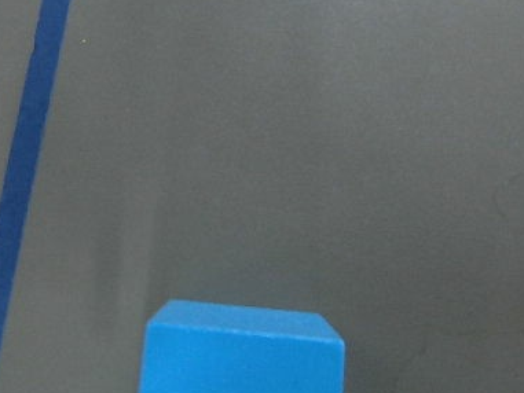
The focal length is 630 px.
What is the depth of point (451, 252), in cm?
20.7
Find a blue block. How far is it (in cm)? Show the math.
Location: (233, 375)
Opposite edges: (142, 371), (342, 383)
Apparent size = √((342 - 142)² + (383 - 371)²) = 200 px
Real size ≈ 4.6 cm
Depth = focal length · real size / apparent size = 630 · 4.6 / 200 = 14.5 cm
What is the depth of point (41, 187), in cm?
21.3
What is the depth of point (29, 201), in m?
0.213
